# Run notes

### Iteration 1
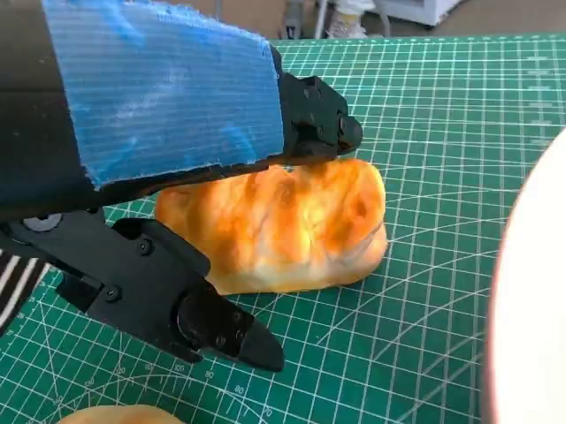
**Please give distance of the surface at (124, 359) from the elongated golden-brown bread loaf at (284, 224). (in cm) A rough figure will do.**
11

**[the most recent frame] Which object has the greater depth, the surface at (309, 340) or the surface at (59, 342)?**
surface at (59, 342)


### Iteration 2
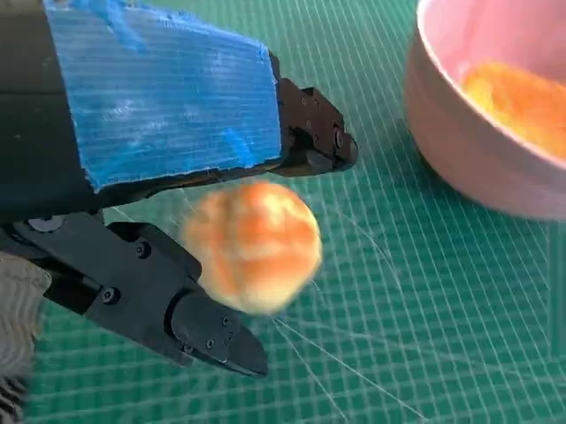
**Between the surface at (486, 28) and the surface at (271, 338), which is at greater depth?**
surface at (486, 28)

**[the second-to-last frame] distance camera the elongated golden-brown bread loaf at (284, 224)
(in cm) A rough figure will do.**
14

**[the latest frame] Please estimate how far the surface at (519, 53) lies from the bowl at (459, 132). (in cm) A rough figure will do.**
17

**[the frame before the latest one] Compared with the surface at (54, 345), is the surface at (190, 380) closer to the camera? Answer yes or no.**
Yes.

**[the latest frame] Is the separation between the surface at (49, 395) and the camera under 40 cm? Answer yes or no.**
Yes.

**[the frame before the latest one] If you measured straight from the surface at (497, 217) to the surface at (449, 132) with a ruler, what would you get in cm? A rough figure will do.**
6

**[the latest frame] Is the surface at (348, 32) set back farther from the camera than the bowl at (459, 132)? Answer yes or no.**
Yes.

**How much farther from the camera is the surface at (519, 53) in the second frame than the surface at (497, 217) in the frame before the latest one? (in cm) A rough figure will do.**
12

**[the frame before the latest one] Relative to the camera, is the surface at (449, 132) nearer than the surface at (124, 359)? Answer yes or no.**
No.

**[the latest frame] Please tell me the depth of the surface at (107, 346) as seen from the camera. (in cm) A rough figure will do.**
18

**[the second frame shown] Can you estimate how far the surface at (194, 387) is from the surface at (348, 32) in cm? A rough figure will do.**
34

